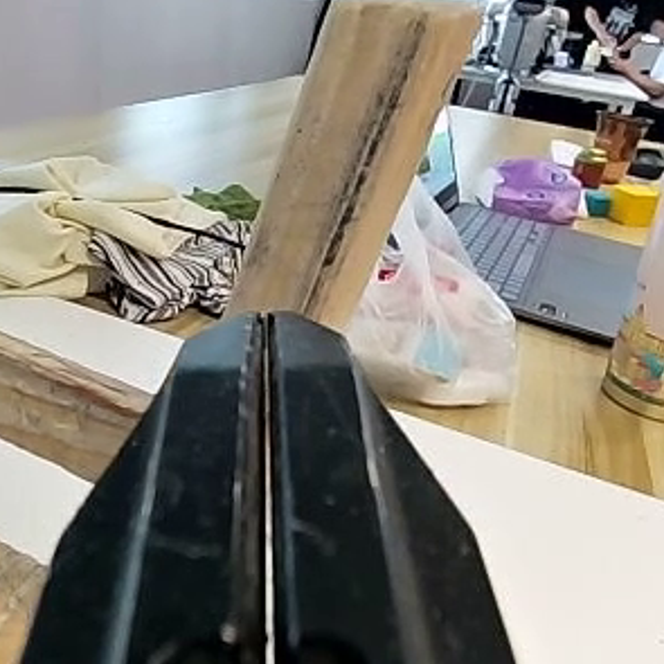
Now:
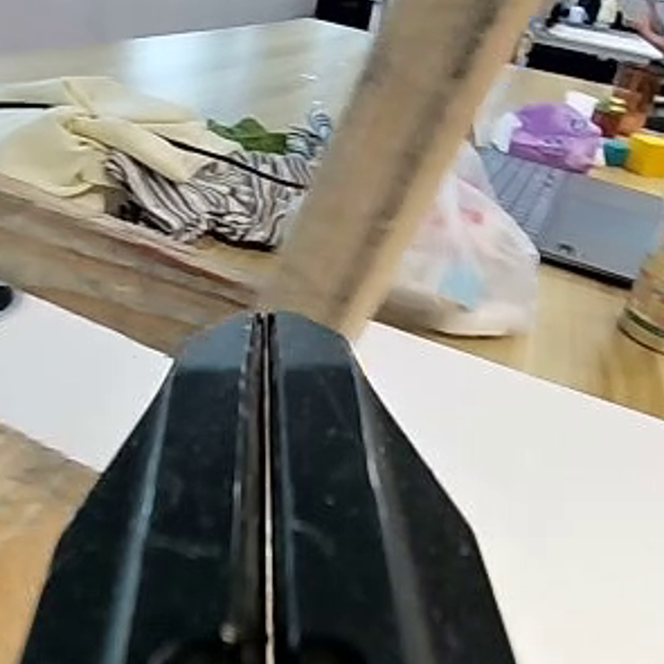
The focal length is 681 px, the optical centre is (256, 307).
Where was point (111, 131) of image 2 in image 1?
[93, 213]
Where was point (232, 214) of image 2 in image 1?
[215, 287]
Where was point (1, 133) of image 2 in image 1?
out of view
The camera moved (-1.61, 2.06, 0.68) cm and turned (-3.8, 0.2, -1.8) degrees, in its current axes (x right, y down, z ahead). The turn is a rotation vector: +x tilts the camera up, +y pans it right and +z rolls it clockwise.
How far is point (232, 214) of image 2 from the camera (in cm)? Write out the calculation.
Match in image 1: (215, 287)
Lens distortion: small
Corrected for the turn = (215, 287) rotated by (3.8, -0.2, 1.8) degrees = (214, 240)
Shift in y = 240 - 214 = 26 px
Pixels from centre = 240 - 307 = -67 px
Depth = (focal length · move down - pixels from centre · move ahead) / shift = (681 · 2.06 - (-67) · 0.68) / 26 = (1402.86 - (-45.56)) / 26 = 1448.42 / 26 = 55.7 cm
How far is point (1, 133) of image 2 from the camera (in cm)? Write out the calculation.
Match in image 1: out of view, so can't triangulate
Depth by eye ≈ 49.2 cm
